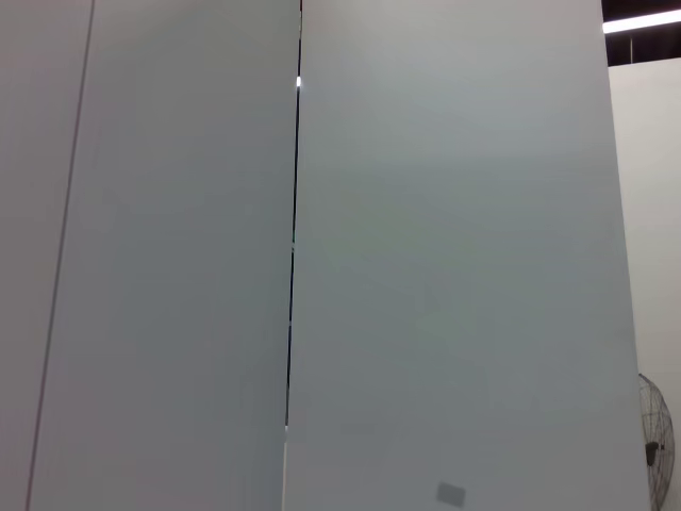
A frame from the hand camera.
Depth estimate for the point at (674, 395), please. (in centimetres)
about 233.6 cm
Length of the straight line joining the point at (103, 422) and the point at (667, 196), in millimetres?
about 2561 mm
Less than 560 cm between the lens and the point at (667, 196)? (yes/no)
yes
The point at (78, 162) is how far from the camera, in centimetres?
about 48.6 cm
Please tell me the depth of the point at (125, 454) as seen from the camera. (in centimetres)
about 51.6 cm
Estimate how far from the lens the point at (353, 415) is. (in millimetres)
about 772 mm
